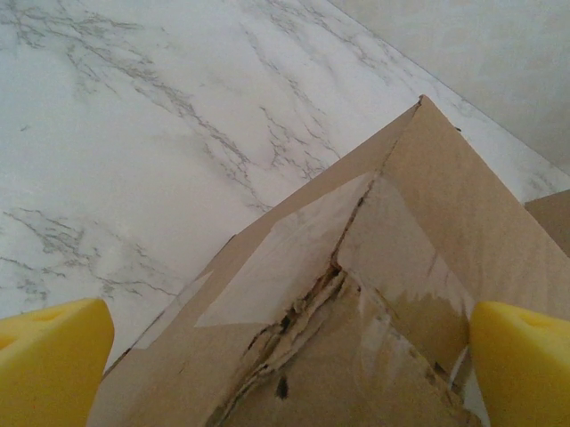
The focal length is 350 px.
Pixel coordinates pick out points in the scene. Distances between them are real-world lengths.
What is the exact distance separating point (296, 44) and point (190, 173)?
18.1 centimetres

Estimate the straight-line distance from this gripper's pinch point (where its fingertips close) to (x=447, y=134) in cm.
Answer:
7.4

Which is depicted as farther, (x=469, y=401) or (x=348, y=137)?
(x=348, y=137)

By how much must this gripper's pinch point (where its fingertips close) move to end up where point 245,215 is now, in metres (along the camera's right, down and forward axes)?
(-0.028, -0.027, 0.152)

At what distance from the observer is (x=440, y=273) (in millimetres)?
87

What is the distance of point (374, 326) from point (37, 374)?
0.226 ft

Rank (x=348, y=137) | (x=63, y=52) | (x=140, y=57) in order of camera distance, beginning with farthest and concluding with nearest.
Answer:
(x=348, y=137) > (x=140, y=57) > (x=63, y=52)

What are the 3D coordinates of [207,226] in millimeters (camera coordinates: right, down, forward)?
(-50, 10, 231)

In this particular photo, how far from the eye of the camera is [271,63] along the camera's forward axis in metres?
0.308

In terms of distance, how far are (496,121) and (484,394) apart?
19.46 inches

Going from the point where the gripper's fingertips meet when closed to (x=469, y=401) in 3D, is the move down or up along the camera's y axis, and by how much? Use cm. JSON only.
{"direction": "down", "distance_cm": 1.7}

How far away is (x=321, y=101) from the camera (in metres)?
0.324

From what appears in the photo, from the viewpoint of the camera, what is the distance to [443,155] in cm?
10.3

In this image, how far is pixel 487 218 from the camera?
0.105 metres

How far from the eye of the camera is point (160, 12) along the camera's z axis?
0.268 m

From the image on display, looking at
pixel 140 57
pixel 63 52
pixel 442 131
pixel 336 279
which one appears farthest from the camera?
pixel 140 57

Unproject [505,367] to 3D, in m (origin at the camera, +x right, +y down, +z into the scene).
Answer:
(0.050, 0.035, 0.078)

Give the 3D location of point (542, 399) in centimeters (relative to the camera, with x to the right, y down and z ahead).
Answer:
(5.0, 3.7, 6.7)

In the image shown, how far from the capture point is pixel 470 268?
9.4 centimetres

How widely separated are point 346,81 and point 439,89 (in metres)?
0.158

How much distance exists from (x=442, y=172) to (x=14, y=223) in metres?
0.204

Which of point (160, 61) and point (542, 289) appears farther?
point (160, 61)

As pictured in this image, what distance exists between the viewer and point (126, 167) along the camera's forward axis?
0.218 metres

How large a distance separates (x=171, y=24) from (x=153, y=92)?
0.221ft

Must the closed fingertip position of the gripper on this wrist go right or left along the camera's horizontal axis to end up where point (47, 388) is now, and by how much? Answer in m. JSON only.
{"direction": "left", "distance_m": 0.051}

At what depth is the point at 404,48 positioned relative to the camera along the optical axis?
0.413 m

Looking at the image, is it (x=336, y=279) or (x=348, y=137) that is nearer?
(x=336, y=279)
